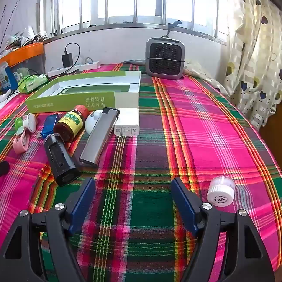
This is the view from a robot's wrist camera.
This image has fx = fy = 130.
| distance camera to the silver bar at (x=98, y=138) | 142 millimeters |
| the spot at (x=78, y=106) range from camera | 176 millimeters |
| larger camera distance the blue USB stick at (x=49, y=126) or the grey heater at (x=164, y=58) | the grey heater |
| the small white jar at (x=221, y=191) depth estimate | 93 millimeters |
